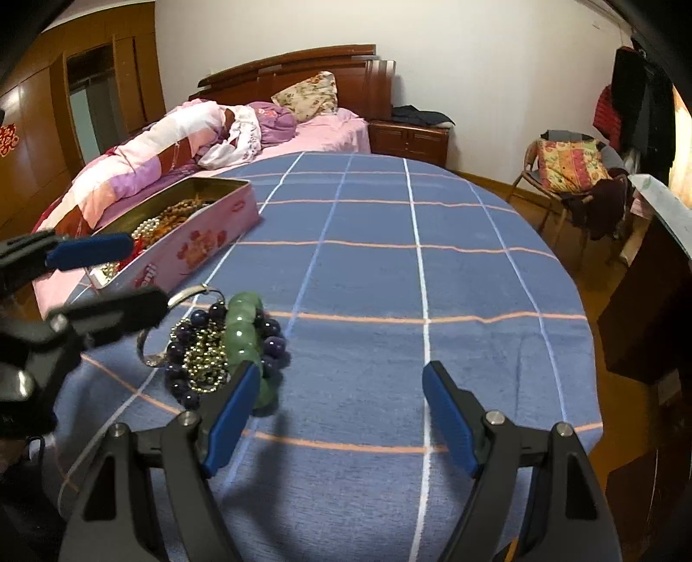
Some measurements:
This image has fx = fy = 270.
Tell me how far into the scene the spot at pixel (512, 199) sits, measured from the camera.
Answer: Around 63.3 in.
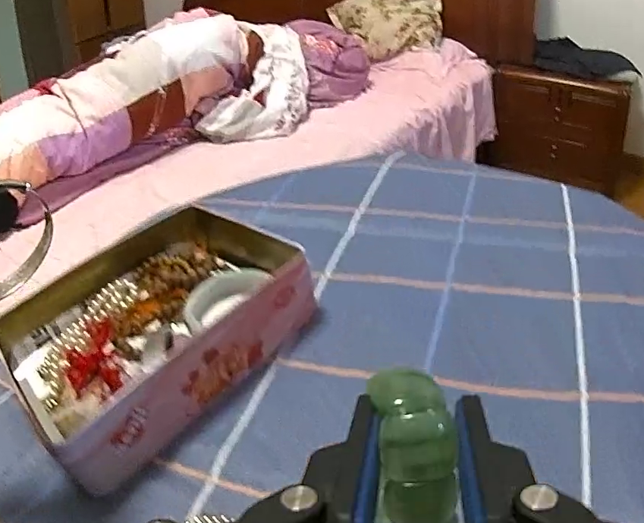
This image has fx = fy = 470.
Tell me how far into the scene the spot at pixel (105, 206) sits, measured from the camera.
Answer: Around 35.2 in.
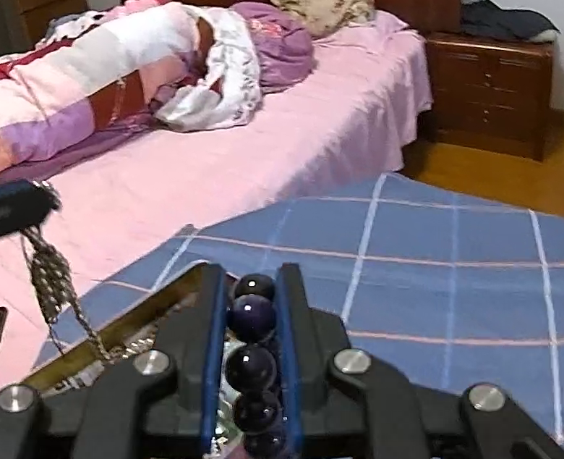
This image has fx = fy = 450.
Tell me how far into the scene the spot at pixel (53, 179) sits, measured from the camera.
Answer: Around 37.0 in.
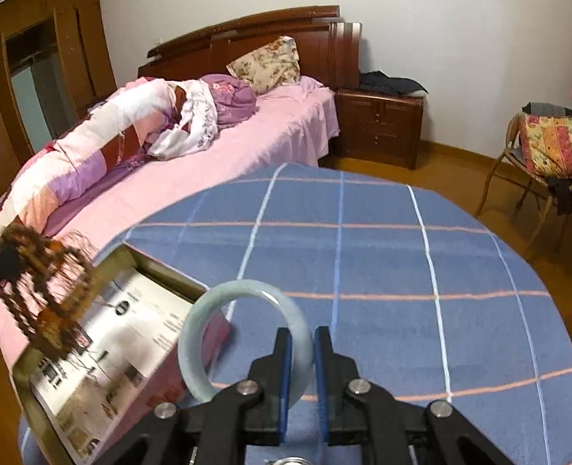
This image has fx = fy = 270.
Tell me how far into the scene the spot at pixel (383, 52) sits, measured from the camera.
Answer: Around 57.0 in.
